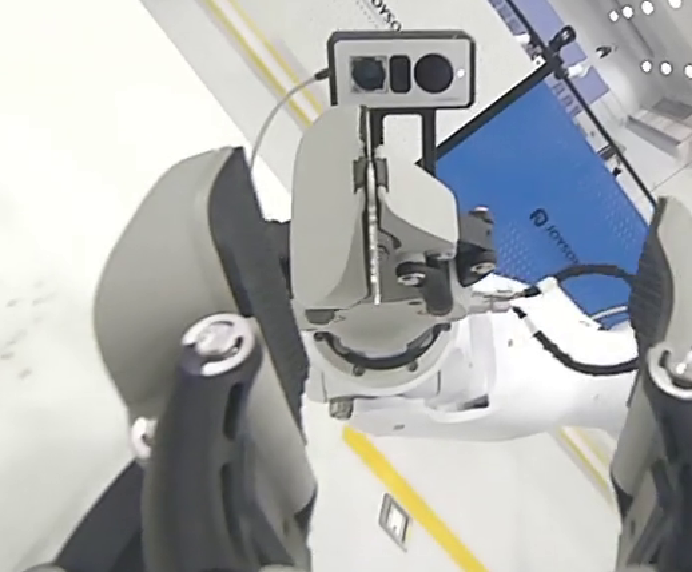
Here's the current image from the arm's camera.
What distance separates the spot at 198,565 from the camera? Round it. approximately 7 cm
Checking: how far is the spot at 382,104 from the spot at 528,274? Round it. approximately 306 cm
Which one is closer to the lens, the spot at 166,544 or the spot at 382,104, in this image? the spot at 166,544
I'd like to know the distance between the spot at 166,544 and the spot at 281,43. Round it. approximately 330 cm
